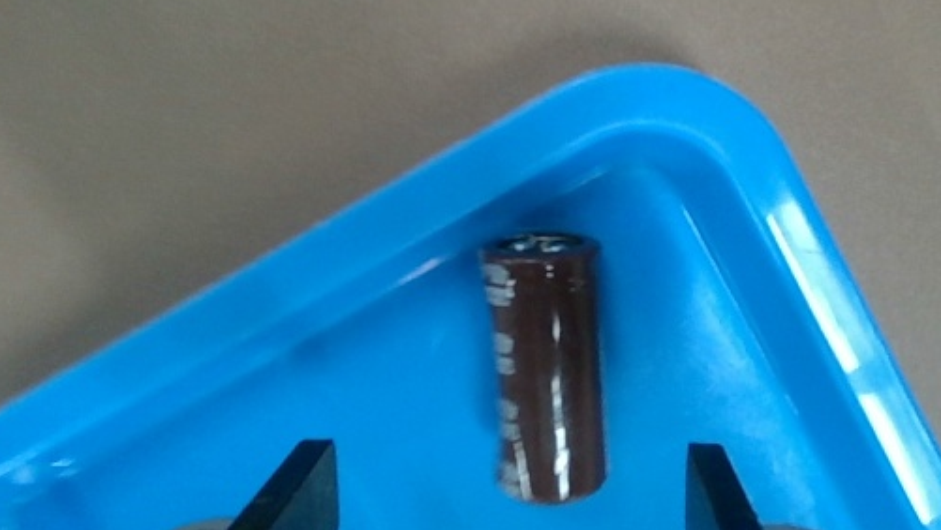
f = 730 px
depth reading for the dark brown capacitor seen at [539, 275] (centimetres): 16.3
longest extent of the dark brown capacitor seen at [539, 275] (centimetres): 6.5
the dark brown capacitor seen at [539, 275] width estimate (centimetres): 2.3
